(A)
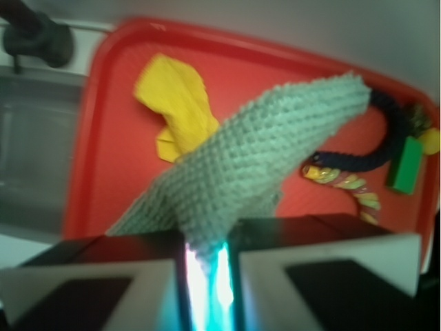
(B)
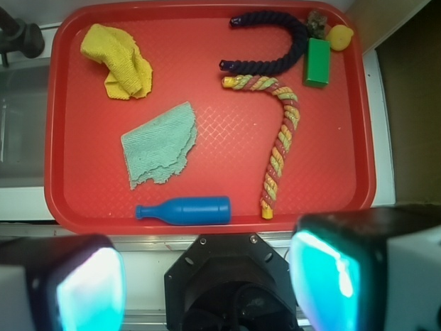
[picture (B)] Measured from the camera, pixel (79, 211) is 11 inches away.
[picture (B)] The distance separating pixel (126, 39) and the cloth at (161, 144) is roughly 6 inches.
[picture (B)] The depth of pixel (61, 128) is 11 inches.
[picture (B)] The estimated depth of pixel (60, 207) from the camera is 11 inches.
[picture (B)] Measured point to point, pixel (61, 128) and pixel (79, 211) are 4 inches apart.
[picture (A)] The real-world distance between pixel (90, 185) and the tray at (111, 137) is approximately 2 inches.
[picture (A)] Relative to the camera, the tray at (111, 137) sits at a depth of 9 inches.
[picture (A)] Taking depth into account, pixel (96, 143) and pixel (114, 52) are 3 inches apart.
